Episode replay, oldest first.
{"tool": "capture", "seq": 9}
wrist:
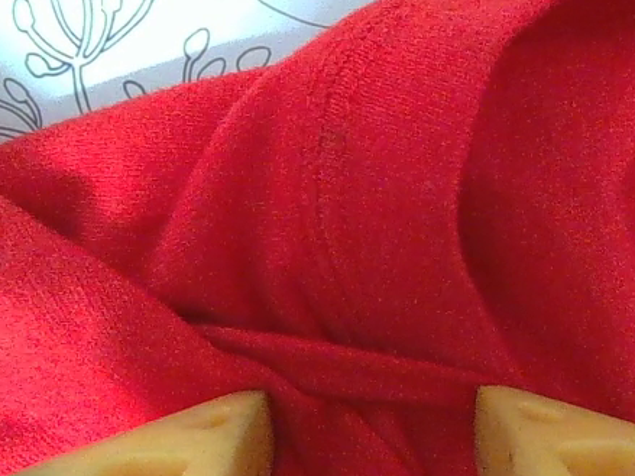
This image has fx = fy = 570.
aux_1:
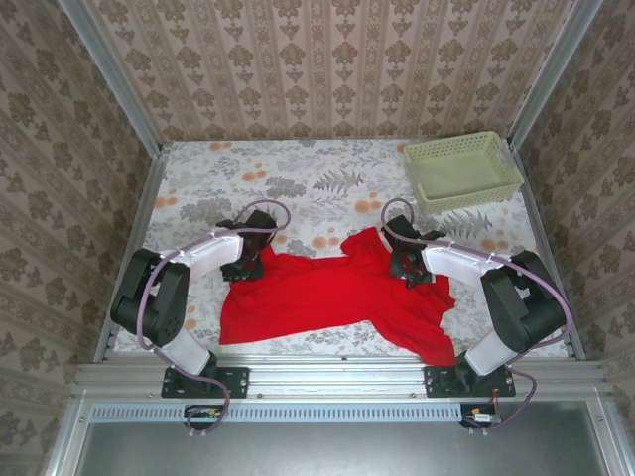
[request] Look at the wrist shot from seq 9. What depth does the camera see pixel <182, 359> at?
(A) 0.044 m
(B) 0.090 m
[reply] B
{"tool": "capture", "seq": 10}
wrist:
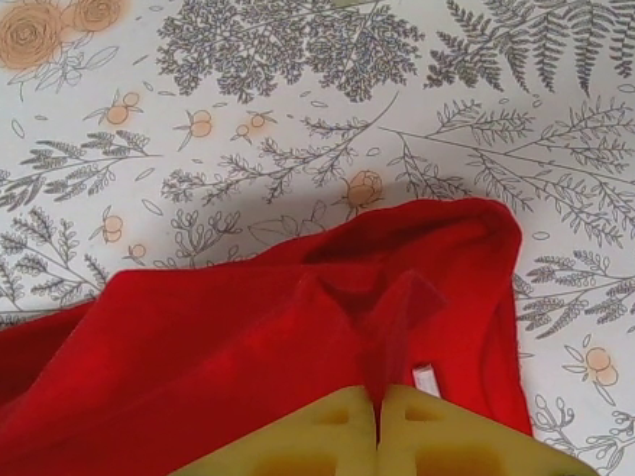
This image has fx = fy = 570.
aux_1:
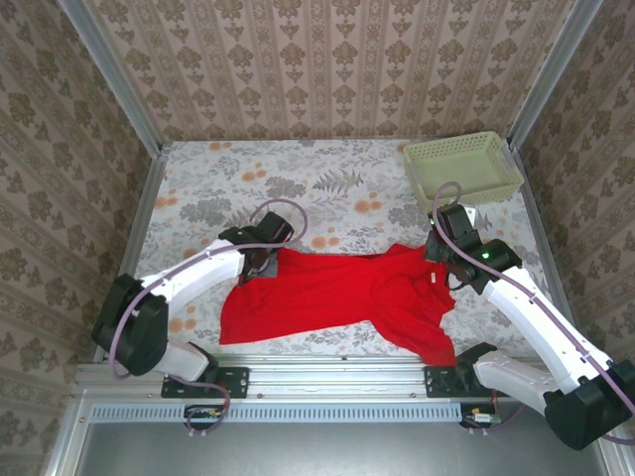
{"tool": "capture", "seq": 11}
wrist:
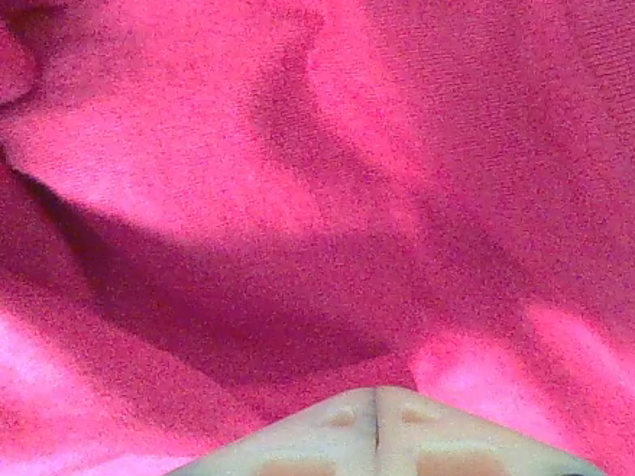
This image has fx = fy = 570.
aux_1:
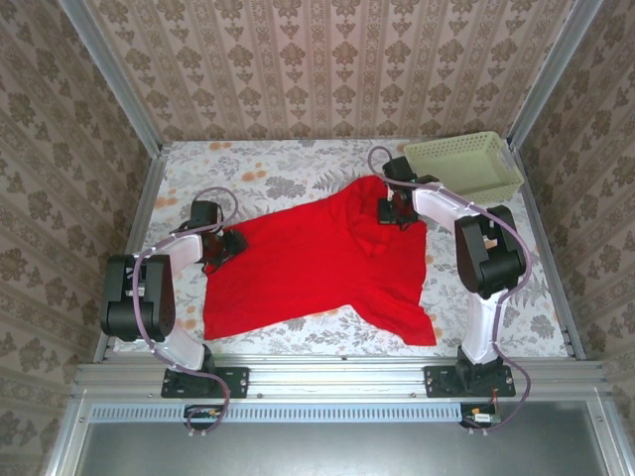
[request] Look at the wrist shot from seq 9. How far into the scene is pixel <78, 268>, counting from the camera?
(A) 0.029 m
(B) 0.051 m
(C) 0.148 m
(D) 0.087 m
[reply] D
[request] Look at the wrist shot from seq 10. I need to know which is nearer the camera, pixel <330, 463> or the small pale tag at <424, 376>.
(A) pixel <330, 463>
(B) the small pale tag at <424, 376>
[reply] A
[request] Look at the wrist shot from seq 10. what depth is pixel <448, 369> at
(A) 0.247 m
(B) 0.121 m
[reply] A
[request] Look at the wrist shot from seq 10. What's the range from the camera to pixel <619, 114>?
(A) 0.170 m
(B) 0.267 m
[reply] B
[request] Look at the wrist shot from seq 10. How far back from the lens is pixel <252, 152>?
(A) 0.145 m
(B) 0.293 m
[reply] B
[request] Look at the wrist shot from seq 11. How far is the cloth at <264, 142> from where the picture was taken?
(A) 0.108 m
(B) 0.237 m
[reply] A
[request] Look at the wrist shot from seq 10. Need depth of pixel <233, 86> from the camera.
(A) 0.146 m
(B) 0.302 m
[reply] B
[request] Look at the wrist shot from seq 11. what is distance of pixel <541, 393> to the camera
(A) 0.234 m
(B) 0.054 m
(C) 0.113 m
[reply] C
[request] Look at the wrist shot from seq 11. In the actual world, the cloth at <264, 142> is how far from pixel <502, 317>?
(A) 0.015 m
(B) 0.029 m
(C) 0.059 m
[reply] C
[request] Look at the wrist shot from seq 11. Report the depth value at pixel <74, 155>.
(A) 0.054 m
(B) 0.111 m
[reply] B
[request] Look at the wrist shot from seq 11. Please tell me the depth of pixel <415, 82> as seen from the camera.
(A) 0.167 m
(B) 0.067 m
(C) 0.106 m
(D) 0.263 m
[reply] C
